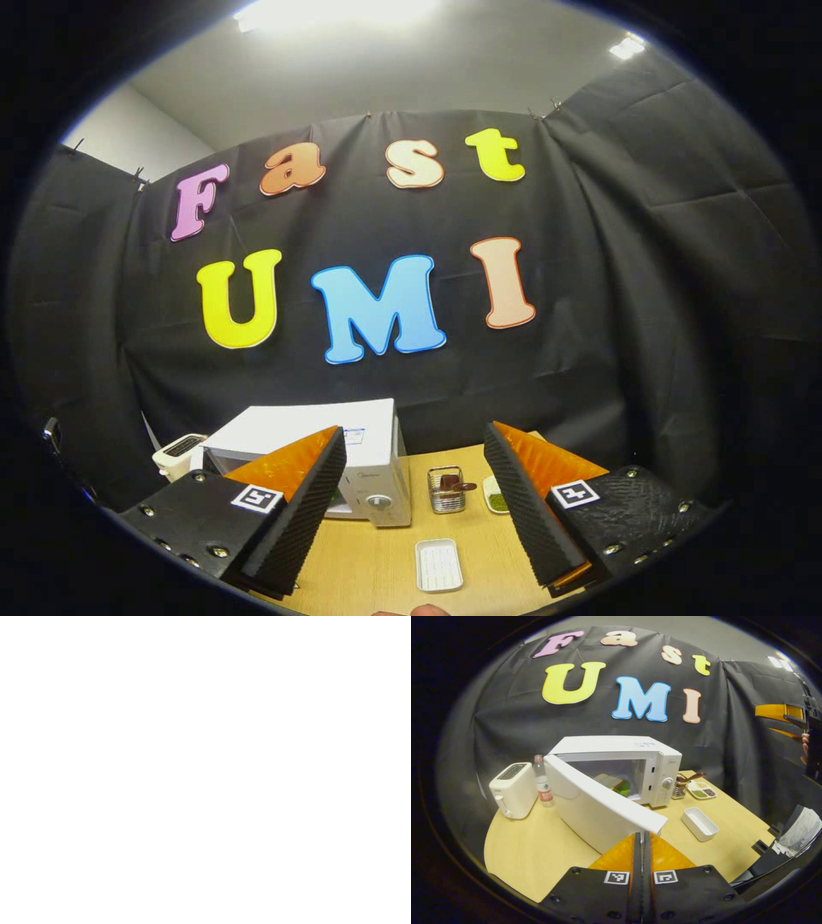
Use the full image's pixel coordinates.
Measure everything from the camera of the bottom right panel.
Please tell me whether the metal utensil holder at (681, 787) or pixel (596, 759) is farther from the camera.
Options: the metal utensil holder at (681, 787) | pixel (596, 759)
the metal utensil holder at (681, 787)
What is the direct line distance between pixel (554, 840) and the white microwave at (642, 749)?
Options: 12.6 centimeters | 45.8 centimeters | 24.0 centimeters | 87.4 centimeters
45.8 centimeters
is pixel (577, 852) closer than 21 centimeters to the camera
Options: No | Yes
No
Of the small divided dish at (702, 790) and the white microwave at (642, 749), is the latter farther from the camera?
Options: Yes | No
No
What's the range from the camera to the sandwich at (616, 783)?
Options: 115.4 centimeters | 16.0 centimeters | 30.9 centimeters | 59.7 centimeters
59.7 centimeters
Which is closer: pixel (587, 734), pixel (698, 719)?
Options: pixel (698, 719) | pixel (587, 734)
pixel (587, 734)
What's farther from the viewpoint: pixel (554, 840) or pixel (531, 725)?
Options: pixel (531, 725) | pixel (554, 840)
pixel (531, 725)
